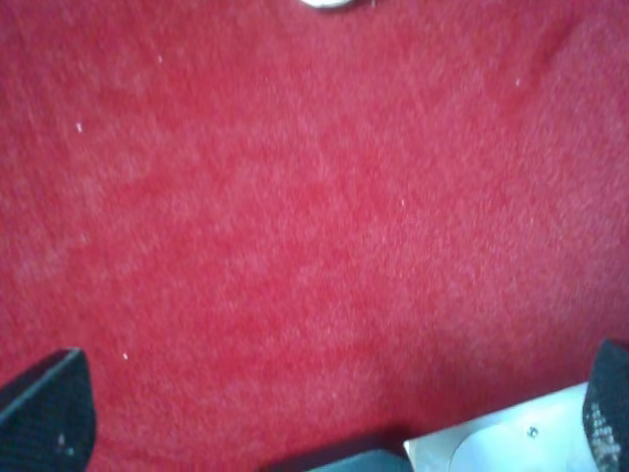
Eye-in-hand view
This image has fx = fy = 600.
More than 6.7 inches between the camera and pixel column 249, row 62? yes
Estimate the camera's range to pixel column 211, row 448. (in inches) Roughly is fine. about 13 inches
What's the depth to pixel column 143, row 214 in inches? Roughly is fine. about 13 inches
